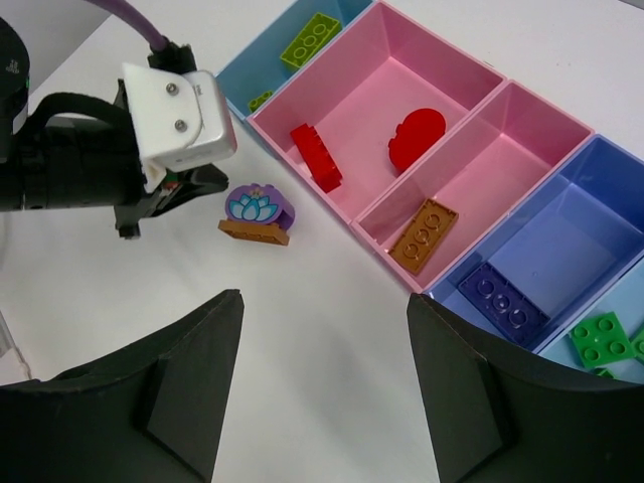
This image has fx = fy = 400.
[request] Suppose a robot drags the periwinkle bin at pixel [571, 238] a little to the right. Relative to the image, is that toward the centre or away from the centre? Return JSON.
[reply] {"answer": "away from the centre"}
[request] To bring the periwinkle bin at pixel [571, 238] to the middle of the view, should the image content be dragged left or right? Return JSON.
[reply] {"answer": "left"}
